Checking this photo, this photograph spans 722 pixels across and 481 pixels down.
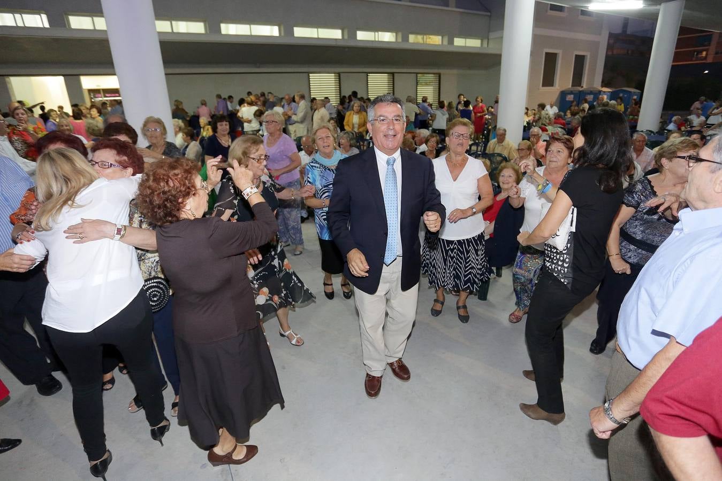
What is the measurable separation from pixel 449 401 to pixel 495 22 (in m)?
21.4

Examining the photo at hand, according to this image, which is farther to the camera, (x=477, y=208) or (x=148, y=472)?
(x=477, y=208)

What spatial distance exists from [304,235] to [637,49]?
29.4m

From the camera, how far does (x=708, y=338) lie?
83cm

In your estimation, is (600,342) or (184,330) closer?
(184,330)

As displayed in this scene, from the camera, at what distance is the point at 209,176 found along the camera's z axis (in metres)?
2.17

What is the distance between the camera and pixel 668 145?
2.42m

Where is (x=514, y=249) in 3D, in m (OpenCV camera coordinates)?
(1.51, 0.09, 3.77)

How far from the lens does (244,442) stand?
2.35 meters

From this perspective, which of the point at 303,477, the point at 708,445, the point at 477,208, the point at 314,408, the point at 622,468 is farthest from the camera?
the point at 477,208

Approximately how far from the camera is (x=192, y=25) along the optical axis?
43.1 feet

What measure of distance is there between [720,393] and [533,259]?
8.08 feet

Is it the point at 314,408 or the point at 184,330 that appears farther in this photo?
the point at 314,408

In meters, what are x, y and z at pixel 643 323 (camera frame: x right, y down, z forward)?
(0.97, 0.29, 1.32)

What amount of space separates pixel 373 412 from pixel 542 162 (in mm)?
4499

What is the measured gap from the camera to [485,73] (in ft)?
68.9

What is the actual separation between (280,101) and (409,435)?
13.8 meters

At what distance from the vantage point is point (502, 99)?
7.80 metres

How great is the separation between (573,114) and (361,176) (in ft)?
38.5

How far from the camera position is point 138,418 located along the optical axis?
2.58 metres

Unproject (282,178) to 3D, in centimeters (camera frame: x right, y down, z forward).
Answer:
(-99, -78, 483)

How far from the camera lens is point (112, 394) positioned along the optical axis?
2.81 meters

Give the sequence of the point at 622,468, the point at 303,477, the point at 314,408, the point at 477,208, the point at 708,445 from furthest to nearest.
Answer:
the point at 477,208 → the point at 314,408 → the point at 303,477 → the point at 622,468 → the point at 708,445
